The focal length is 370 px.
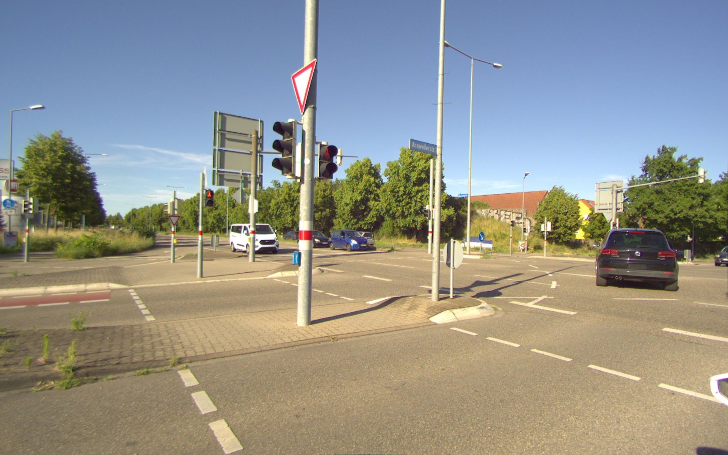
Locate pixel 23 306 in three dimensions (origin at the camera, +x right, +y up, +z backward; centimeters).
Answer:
(-681, -145, -741)

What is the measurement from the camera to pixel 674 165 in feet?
151

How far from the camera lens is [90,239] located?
864 inches

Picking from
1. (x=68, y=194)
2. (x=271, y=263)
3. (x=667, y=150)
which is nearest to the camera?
(x=271, y=263)

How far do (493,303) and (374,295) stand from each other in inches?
103

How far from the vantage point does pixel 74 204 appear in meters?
29.9

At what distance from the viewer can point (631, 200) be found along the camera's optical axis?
1869 inches

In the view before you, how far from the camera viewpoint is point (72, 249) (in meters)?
20.6

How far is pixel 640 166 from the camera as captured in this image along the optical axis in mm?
50745

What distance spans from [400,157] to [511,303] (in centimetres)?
4134

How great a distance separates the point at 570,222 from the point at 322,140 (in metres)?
43.4

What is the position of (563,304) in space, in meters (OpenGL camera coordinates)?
(4.16, -1.51, -7.90)

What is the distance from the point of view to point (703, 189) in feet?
150

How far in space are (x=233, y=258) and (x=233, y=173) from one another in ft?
13.3

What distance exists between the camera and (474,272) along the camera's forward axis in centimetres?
1343

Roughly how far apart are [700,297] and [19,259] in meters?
26.6

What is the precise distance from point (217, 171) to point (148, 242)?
660 inches

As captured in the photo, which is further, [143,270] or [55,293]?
[143,270]

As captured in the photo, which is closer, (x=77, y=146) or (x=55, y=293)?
(x=55, y=293)

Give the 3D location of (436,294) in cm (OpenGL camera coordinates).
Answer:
(150, -133, -802)

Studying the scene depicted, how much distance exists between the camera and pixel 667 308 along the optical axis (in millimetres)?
7515

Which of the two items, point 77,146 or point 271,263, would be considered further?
point 77,146

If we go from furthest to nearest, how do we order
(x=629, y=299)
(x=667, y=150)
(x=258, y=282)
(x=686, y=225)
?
(x=686, y=225) > (x=667, y=150) > (x=258, y=282) > (x=629, y=299)
